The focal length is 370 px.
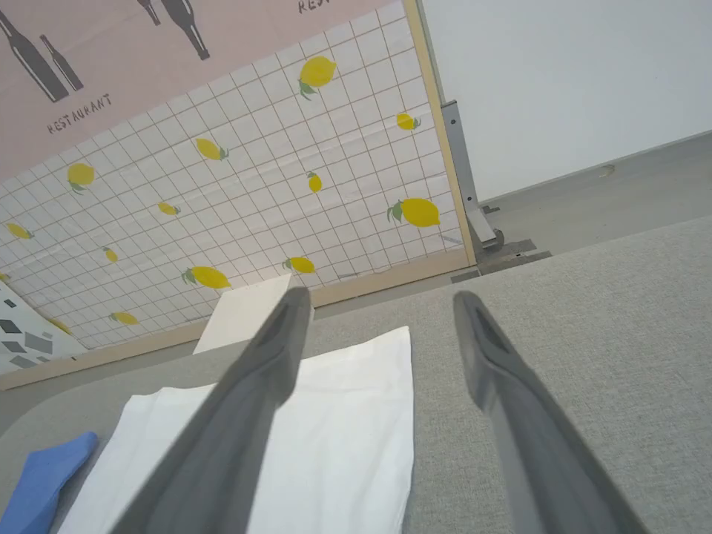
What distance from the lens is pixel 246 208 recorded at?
0.877 meters

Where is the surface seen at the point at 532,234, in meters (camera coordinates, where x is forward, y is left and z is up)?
(0.945, -0.466, 0.084)

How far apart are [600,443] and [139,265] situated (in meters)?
1.076

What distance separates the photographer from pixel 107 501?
13.22 inches

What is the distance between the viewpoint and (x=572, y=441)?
0.061 m

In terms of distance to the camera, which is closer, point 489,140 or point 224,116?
point 224,116

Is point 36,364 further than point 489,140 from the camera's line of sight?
Yes

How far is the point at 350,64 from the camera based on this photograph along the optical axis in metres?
0.681

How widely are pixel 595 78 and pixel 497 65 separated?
0.241 metres

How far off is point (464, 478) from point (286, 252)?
30.57 inches

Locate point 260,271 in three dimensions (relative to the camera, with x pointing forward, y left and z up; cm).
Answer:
(99.2, 25.4, -1.4)

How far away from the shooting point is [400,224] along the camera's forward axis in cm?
87.9

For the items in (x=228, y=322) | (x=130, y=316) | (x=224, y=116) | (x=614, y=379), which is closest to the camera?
(x=614, y=379)

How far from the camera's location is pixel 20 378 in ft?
4.474

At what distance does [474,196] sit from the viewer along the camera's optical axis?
1.001m

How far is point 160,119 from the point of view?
2.500 ft

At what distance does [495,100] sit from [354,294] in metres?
0.608

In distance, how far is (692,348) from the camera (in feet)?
0.800

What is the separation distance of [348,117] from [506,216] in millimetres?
568

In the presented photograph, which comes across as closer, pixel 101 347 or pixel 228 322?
pixel 228 322

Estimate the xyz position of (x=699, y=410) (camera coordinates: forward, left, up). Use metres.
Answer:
(0.213, -0.213, -0.089)

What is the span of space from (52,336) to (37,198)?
54.3 centimetres

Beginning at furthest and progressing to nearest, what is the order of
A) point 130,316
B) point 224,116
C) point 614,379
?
1. point 130,316
2. point 224,116
3. point 614,379
